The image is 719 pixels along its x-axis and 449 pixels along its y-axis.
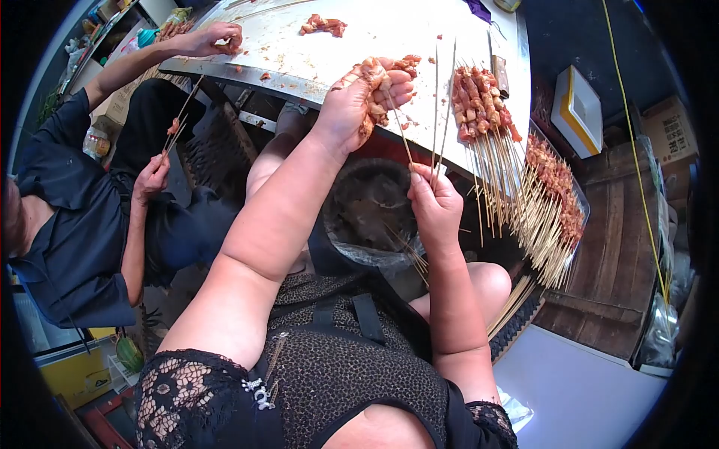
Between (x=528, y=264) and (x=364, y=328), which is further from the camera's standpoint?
(x=528, y=264)

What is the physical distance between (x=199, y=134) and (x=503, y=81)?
84.1 cm

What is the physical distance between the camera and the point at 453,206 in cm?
28.0

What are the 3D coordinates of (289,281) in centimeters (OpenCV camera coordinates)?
(-10.8, 10.5, 35.4)

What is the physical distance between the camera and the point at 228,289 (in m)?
0.209

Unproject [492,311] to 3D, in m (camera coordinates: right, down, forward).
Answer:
(0.252, 0.175, 0.344)

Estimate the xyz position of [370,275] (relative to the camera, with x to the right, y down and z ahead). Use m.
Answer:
(0.030, 0.126, 0.485)

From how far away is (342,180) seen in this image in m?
0.565

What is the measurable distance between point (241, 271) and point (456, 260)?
27.7 cm

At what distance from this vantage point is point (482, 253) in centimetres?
77.9

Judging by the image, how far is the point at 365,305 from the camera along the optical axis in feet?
1.154

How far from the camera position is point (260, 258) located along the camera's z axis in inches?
10.10

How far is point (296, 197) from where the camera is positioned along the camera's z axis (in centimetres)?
26.4

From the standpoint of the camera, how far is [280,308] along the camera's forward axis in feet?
1.163

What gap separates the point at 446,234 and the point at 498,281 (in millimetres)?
189

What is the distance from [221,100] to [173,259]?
1.729 feet

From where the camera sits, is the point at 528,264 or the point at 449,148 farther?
the point at 528,264

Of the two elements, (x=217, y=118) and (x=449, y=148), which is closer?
(x=449, y=148)

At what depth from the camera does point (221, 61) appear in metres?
0.330

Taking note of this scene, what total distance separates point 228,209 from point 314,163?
0.678ft

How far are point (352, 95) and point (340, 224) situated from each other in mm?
376
